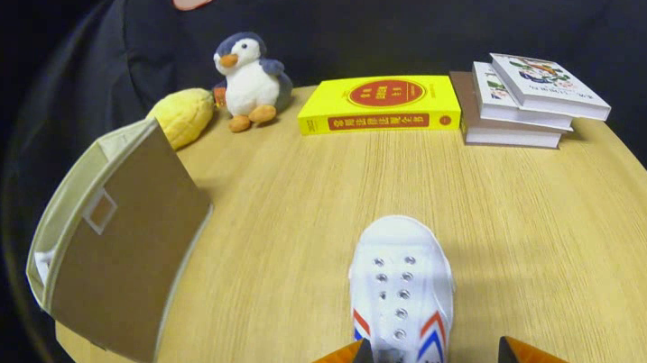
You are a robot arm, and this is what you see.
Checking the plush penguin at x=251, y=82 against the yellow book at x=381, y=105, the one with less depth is the yellow book.
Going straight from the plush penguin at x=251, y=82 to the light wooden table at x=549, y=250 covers 559 millimeters.
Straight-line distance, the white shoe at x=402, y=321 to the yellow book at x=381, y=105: 375 millimeters.
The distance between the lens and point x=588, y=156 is 309 millimeters.
